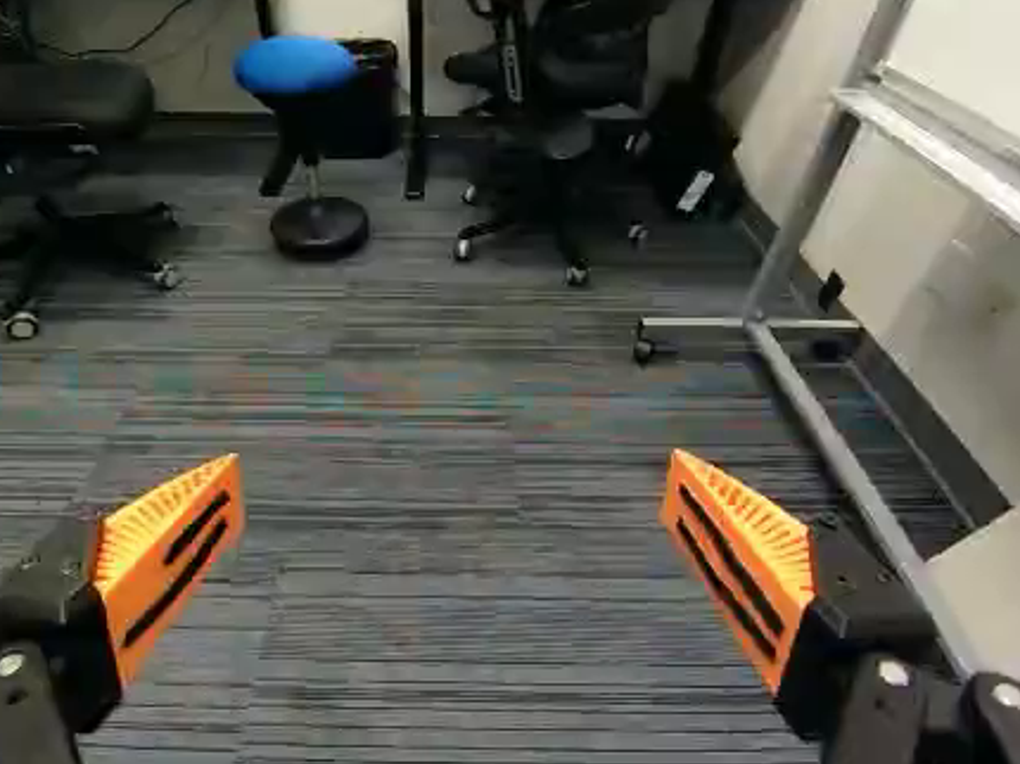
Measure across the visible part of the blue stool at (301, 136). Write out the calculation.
Real size ~ 60.6 cm
Opposite edges: (295, 35), (309, 258)
Size in the image = sqrt((309 - 295)**2 + (258 - 35)**2) = 223 px
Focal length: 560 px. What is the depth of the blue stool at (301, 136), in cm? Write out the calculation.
Distance = focal length * real size / size in the image = 560 * 60.6 / 223 = 152.2 cm
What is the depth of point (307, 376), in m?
1.399
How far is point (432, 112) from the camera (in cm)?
246.1
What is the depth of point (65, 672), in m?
0.109
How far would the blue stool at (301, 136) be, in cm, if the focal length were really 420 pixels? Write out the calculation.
Distance = focal length * real size / size in the image = 420 * 60.6 / 223 = 114.1 cm
